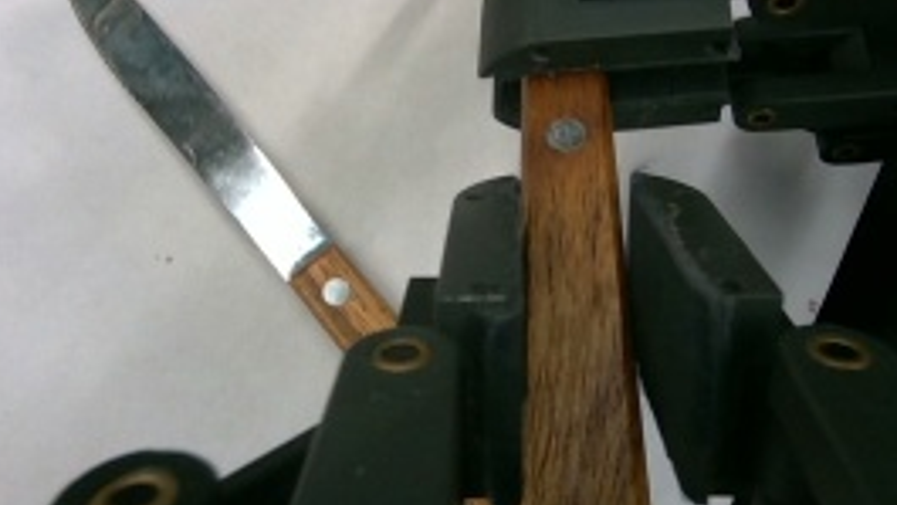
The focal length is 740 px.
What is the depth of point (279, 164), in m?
0.18
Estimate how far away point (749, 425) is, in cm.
7.4
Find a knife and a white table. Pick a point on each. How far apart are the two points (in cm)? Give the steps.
Knife: pixel (204, 150), depth ~ 17.1 cm
White table: pixel (1, 340), depth ~ 15.7 cm
Difference across the image ~ 5.7 cm
Depth difference = 17.1 - 15.7 = 1.4 cm
Distance = sqrt(difference across the image**2 + depth difference**2) = sqrt(5.7**2 + 1.4**2) = 5.9 cm
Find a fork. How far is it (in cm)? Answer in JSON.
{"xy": [577, 340], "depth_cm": 8.4}
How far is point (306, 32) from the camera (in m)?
0.19
